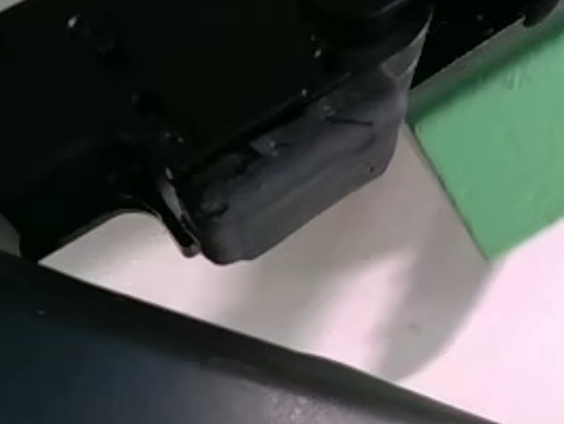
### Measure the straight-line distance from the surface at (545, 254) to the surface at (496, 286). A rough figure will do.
About 3cm.

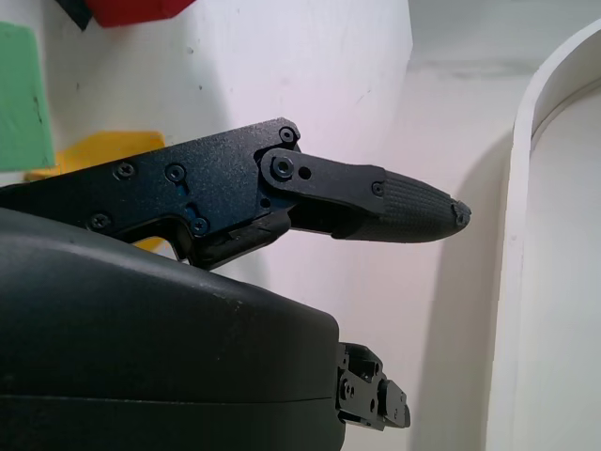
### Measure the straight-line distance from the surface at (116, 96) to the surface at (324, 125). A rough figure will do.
About 31cm.

